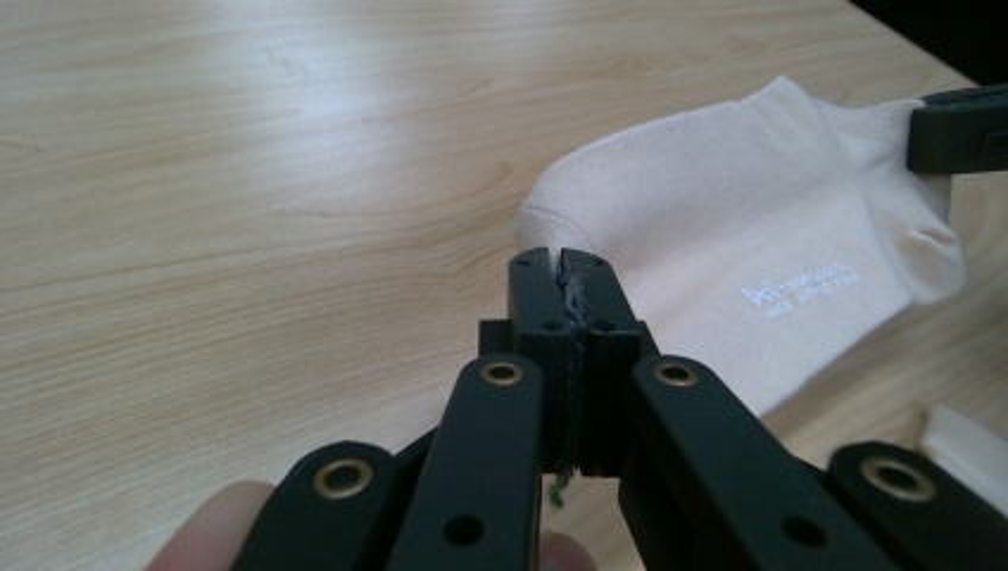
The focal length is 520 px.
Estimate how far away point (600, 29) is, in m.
0.329
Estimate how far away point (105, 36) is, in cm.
22.6
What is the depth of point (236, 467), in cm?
13.5
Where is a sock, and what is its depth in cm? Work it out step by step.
Location: (764, 222)
Endpoints: (696, 111), (799, 385)
Size in pixels = sqrt((799 - 696)^2 + (385 - 111)^2) = 293 px
Actual size ≈ 7.7 cm
Distance from the camera = focal length * actual size / size in pixels = 520 * 7.7 / 293 = 13.7 cm
